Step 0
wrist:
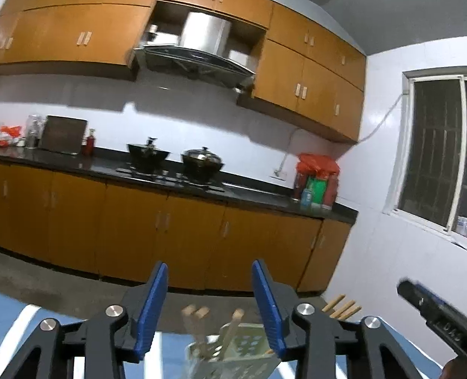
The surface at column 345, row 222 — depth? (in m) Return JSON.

{"result_m": 1.85}

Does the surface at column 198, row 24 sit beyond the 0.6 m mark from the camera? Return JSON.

{"result": true}

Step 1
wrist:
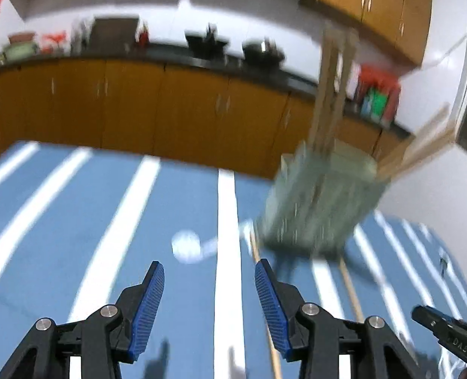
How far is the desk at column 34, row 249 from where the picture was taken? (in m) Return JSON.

{"result_m": 0.18}

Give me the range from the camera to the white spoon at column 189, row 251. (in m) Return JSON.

{"result_m": 0.26}

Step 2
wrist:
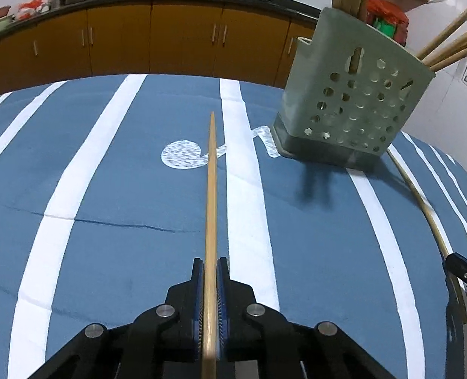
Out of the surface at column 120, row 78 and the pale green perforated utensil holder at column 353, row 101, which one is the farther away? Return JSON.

{"result": "surface at column 120, row 78"}

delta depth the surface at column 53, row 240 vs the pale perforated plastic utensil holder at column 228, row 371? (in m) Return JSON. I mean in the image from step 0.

{"result_m": 0.94}

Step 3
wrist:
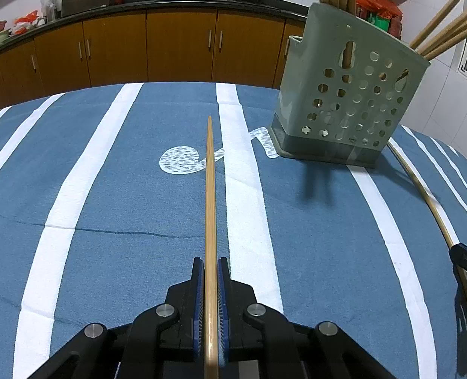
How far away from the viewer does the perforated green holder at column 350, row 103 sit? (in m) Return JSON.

{"result_m": 0.18}

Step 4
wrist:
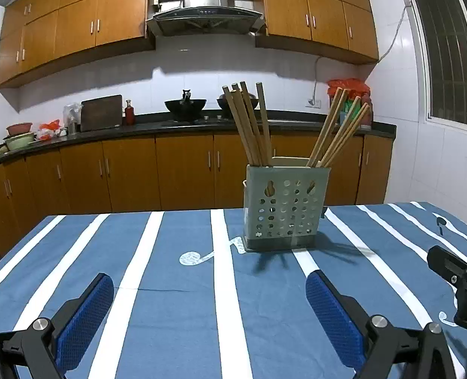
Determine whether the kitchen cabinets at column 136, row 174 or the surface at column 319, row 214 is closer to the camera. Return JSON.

{"result": "surface at column 319, row 214"}

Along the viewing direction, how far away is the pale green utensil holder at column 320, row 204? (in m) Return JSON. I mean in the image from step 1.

{"result_m": 0.25}

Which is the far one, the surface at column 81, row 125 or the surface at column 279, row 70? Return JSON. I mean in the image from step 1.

{"result": "surface at column 279, row 70"}

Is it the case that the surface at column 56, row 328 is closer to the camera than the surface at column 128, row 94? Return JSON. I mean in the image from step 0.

{"result": true}

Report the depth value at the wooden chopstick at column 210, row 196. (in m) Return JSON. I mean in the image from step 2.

{"result_m": 0.15}

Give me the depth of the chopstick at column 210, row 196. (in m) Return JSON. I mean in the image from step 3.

{"result_m": 0.16}

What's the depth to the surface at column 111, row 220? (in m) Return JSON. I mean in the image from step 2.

{"result_m": 0.14}

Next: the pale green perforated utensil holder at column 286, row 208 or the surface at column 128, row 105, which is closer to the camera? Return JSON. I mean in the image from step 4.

{"result": "pale green perforated utensil holder at column 286, row 208"}

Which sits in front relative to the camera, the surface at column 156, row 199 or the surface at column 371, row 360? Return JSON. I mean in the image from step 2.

{"result": "surface at column 371, row 360"}

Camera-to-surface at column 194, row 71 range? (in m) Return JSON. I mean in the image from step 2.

{"result_m": 1.26}

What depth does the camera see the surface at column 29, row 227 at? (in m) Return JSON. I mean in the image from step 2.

{"result_m": 0.12}

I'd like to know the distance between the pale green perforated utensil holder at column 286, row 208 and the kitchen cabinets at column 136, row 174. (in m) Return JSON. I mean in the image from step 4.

{"result_m": 1.37}

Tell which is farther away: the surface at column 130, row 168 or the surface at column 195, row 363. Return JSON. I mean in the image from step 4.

{"result": "surface at column 130, row 168"}

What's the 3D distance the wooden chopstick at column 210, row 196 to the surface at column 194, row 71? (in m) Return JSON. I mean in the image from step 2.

{"result_m": 1.34}

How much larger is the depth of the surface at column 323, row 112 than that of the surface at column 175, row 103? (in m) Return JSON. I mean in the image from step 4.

{"result_m": 0.55}

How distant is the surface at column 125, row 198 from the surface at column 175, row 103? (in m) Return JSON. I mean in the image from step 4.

{"result_m": 0.78}

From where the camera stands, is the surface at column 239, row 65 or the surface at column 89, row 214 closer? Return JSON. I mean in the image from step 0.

{"result": "surface at column 89, row 214"}

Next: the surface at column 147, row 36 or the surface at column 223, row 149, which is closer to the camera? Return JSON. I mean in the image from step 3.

{"result": "surface at column 223, row 149"}

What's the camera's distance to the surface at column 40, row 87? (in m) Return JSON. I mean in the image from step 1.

{"result_m": 1.09}

